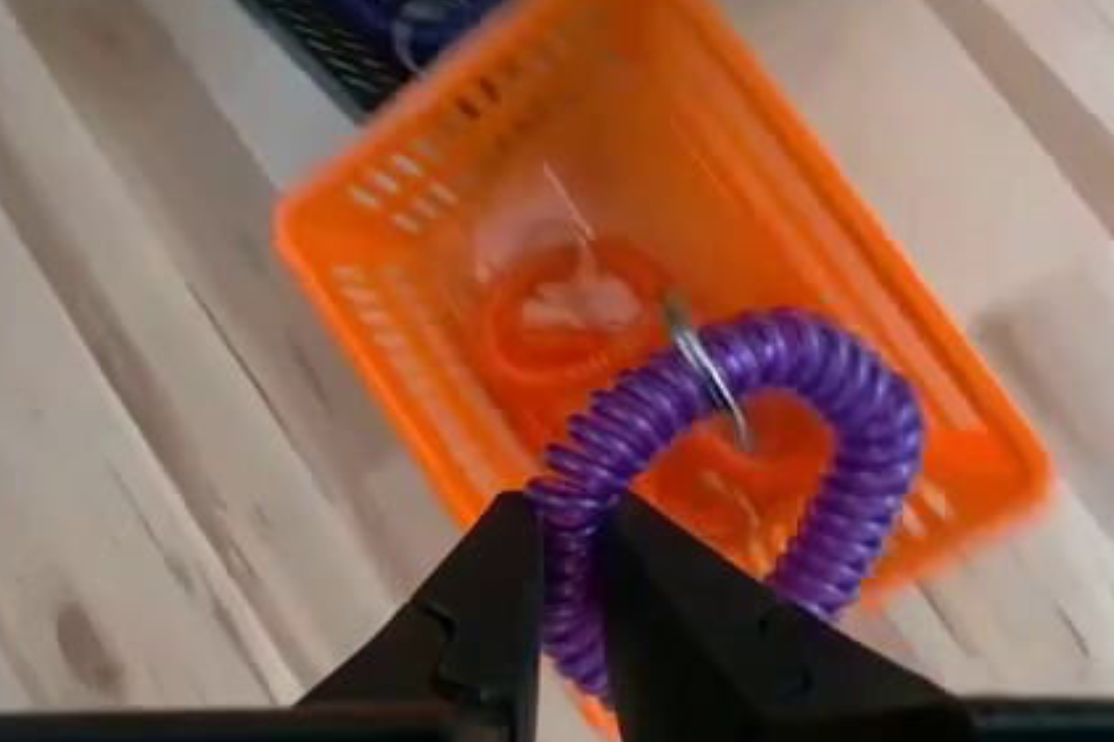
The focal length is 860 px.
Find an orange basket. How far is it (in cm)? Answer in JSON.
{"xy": [605, 96], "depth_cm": 23.5}
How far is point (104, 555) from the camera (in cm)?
29.5
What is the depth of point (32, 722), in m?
0.036
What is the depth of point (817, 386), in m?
0.100
